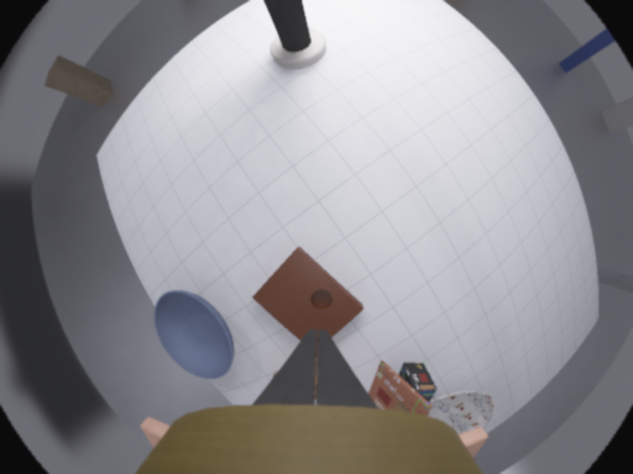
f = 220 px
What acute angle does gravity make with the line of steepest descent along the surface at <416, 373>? Approximately 0°.
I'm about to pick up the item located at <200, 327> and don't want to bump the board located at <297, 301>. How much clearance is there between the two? Approximately 5.6 cm.
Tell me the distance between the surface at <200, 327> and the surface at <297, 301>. Approximately 19.0 cm.
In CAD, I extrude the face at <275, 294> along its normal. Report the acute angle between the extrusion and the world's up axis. Approximately 0°.
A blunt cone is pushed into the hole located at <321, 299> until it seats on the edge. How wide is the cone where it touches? Approximately 2.8 cm.
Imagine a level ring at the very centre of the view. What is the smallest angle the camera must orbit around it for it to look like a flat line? Approximately 82°.
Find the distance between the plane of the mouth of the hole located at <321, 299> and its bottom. Approximately 1.0 cm.
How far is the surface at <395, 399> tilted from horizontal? Approximately 63°.
